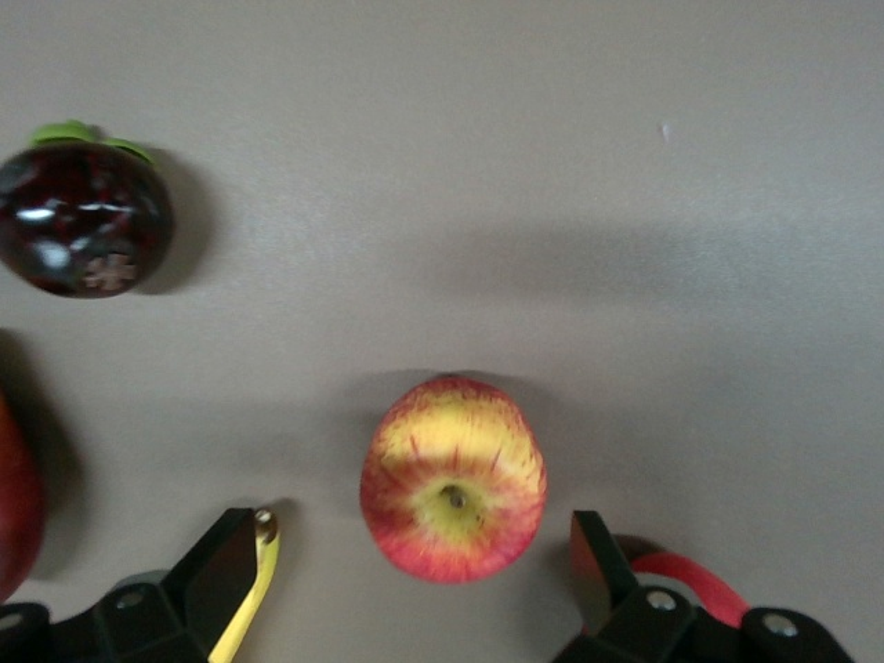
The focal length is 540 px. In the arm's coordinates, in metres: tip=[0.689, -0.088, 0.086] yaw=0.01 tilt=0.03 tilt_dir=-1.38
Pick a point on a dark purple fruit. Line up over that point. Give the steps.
Dark purple fruit: at (82, 220)
Spot straight below the gripper: (416, 508)
Error right in the image ≈ -0.114 m
Error up in the image ≈ 0.102 m
Image right, in the arm's axes = (cos(yaw), sin(yaw)) = (cos(0.01), sin(0.01)) = (1.000, 0.010)
Image up, in the arm's axes = (-sin(yaw), cos(yaw)) = (-0.010, 1.000)
Move = error right * image right + error up * image up = -0.114 * (1.000, 0.010) + 0.102 * (-0.010, 1.000) = (-0.115, 0.101) m
Target = tip + move = (0.689, -0.088) + (-0.115, 0.101) = (0.574, 0.013) m
Distance to move = sqrt((-0.115)^2 + 0.101^2) = 0.153 m
Already lined up (within 0.02 m)? 0.153 >= 0.02, so no
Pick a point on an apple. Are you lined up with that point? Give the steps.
Apple: at (455, 477)
Spot straight below the gripper: (416, 508)
Error right in the image ≈ 0.014 m
Error up in the image ≈ 0.012 m
Image right, in the arm's axes = (cos(yaw), sin(yaw)) = (cos(0.01), sin(0.01)) = (1.000, 0.010)
Image up, in the arm's axes = (-sin(yaw), cos(yaw)) = (-0.010, 1.000)
Move = error right * image right + error up * image up = 0.014 * (1.000, 0.010) + 0.012 * (-0.010, 1.000) = (0.014, 0.012) m
Target = tip + move = (0.689, -0.088) + (0.014, 0.012) = (0.703, -0.076) m
Distance to move = sqrt(0.014^2 + 0.012^2) = 0.018 m
Lined up (within 0.02 m)? 0.018 < 0.02, so yes
